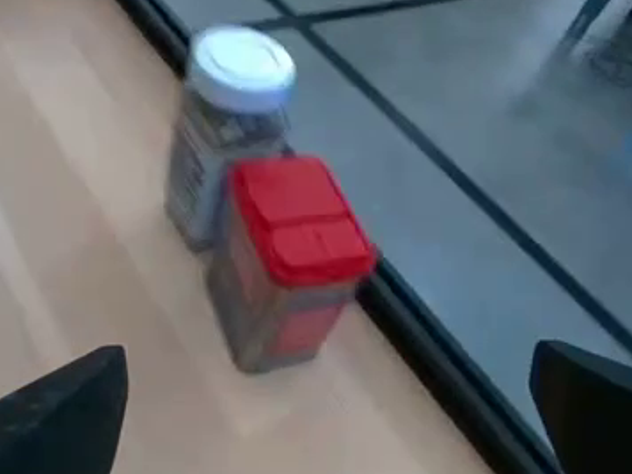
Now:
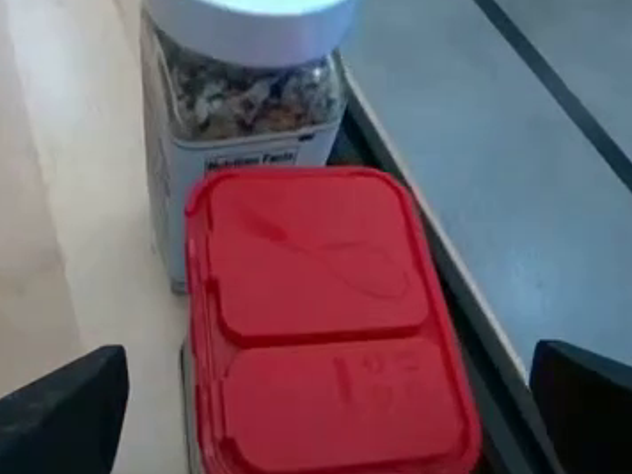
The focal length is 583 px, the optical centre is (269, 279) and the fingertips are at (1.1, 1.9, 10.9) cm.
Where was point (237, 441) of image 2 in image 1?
[282, 255]
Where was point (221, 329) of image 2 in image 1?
[261, 225]
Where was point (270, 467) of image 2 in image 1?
[296, 267]
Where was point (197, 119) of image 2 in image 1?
[224, 139]
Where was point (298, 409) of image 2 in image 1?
[301, 247]
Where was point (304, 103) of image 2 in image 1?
[272, 131]
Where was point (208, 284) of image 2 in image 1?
[251, 209]
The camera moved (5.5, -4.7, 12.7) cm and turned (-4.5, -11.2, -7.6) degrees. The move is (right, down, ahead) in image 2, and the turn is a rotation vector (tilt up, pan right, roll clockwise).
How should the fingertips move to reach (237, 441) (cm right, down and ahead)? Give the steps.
In image 1: (282, 255)
Lens distortion: small
With the camera's turn undone = (282, 255) rotated by (4.5, 11.2, 7.6) degrees = (404, 217)
Shift in y = 217 - 441 = -224 px
Pixels from centre = 217 - 279 = -62 px
Depth = (focal length * move down - pixels from centre * move ahead) / shift = (583 * (-4.7) - (-62) * 12.7) / (-224) = (-2740.1 - (-787.4)) / (-224) = -1952.7 / (-224) = 8.7 cm
Right of the camera = (x - centre x) * depth / focal length = (237 - 269) * 8.7 / 583 = -0.5 cm
Down from the camera = (y - centre y) * depth / focal length = (441 - 279) * 8.7 / 583 = 2.4 cm
Offset = (right, down, depth) - fingertips = (-0.5, 2.4, 8.7) - (1.1, 1.9, 10.9) = (-1.6, 0.5, -2.2) cm
Between the fingers? yes
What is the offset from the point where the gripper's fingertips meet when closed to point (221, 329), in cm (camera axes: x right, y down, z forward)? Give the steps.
In image 1: (261, 225)
Lens distortion: small
With the camera's turn undone = (261, 225) rotated by (4.5, 11.2, 7.6) degrees = (387, 184)
Shift in x = 387 - 221 = 166 px
Pixels from centre = 387 - 269 = 118 px
Depth = (focal length * move right - pixels from centre * move ahead) / shift = (583 * 5.5 - 118 * 12.7) / 166 = (3206.5 - 1498.6) / 166 = 1707.9 / 166 = 10.3 cm
Right of the camera = (x - centre x) * depth / focal length = (221 - 269) * 10.3 / 583 = -0.8 cm
Down from the camera = (y - centre y) * depth / focal length = (329 - 279) * 10.3 / 583 = 0.9 cm
Offset = (right, down, depth) - fingertips = (-0.8, 0.9, 10.3) - (1.1, 1.9, 10.9) = (-1.9, -1.0, -0.6) cm
Between the fingers? maybe
